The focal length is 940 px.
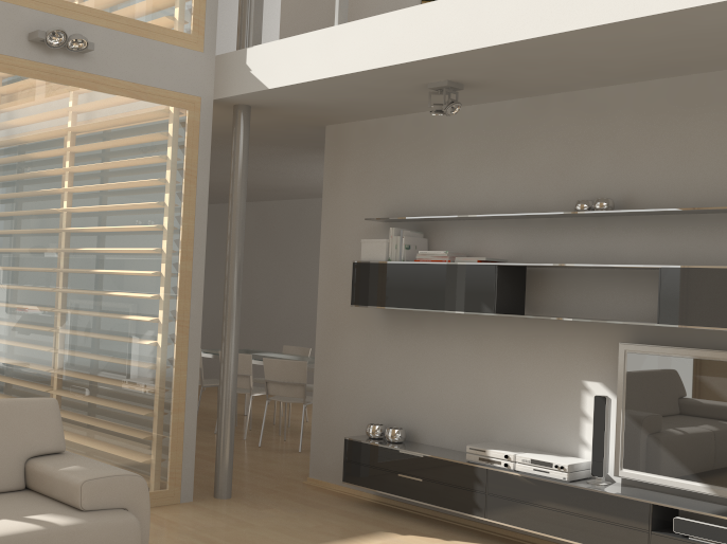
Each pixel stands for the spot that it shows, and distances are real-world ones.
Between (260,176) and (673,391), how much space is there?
6360 millimetres

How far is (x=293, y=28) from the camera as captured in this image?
7.43 metres

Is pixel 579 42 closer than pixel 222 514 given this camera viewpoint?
Yes

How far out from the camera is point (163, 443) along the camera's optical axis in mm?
6051

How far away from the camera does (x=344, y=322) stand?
687cm

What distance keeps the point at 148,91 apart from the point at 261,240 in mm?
7615

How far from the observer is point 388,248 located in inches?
246

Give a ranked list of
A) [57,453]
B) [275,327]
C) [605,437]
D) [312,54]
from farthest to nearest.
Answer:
[275,327], [312,54], [605,437], [57,453]

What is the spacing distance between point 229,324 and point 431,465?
166 cm

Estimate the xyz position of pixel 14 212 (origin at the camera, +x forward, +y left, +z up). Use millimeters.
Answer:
(5287, 2003, 344)

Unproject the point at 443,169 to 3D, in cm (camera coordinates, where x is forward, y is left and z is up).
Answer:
(629, -53, 68)

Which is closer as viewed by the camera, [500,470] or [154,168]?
[500,470]

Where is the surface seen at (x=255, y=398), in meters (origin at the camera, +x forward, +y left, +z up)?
(12.23, 1.41, -1.65)

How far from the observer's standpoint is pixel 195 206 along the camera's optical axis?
6197 mm

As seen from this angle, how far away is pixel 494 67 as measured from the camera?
5119mm

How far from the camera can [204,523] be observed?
567cm

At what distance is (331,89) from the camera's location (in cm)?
583

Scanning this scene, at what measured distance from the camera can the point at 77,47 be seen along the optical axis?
5467 millimetres

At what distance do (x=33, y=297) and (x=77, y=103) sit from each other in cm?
120

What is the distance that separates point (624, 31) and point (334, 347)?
133 inches

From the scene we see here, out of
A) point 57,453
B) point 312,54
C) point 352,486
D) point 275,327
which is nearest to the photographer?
point 57,453

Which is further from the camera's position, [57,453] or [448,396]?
[448,396]

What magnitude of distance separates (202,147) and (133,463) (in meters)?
2.11
